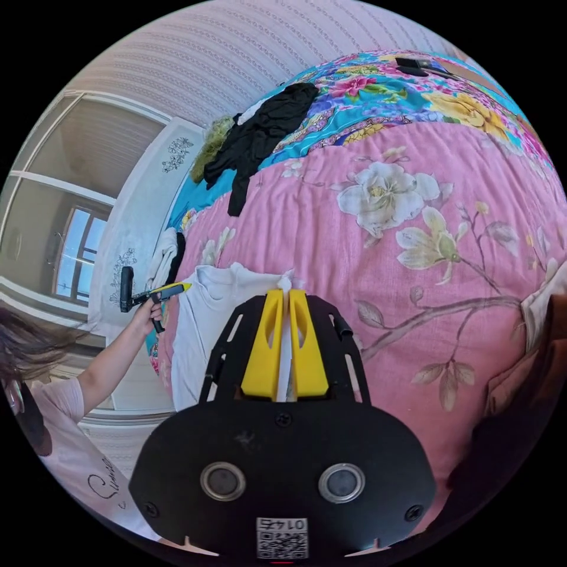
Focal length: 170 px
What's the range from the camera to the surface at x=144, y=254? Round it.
0.84 m
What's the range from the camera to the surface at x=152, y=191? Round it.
0.80 m
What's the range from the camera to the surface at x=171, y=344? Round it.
0.48 m
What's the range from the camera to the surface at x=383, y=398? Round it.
0.12 m
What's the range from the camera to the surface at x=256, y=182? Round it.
0.32 m
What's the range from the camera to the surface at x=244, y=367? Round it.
0.07 m
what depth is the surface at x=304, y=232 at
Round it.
0.21 m
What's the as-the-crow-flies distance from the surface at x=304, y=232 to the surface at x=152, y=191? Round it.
1.26 m
